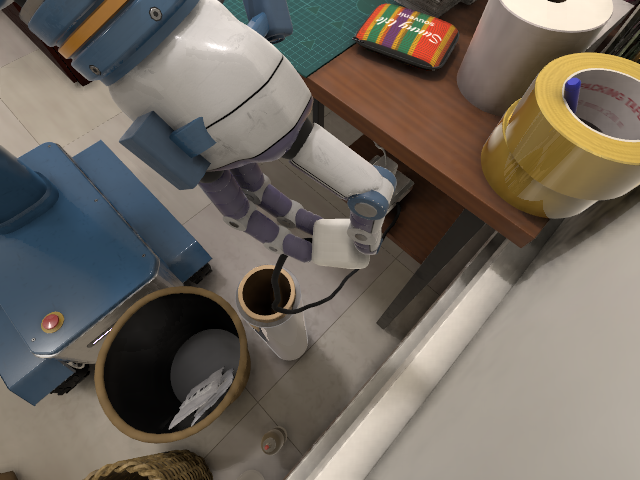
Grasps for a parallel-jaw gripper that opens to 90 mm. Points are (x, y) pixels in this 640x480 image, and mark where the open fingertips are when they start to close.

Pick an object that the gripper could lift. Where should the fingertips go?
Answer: [[259, 432], [280, 456]]

